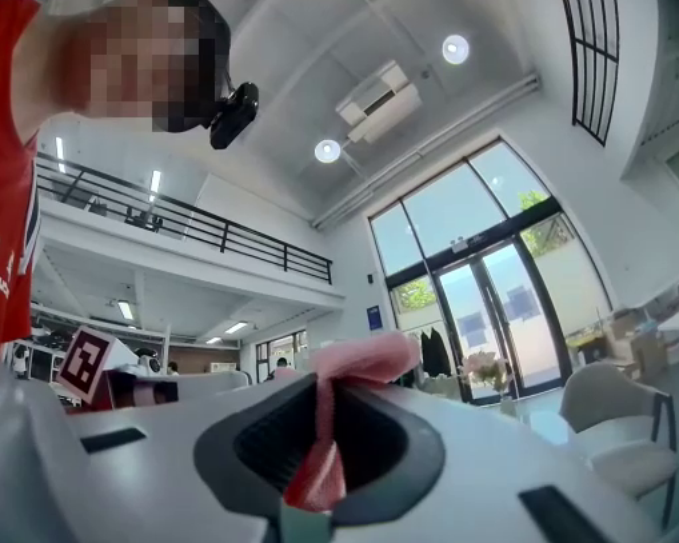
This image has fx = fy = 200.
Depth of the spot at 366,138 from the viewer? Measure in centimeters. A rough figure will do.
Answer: 373 cm
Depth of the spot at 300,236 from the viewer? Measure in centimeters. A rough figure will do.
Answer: 475 cm
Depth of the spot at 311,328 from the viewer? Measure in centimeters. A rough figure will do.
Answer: 490 cm
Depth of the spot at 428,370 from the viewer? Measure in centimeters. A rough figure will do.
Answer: 284 cm
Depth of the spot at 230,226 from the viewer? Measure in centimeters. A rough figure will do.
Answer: 341 cm
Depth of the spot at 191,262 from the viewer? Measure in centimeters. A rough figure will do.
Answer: 236 cm
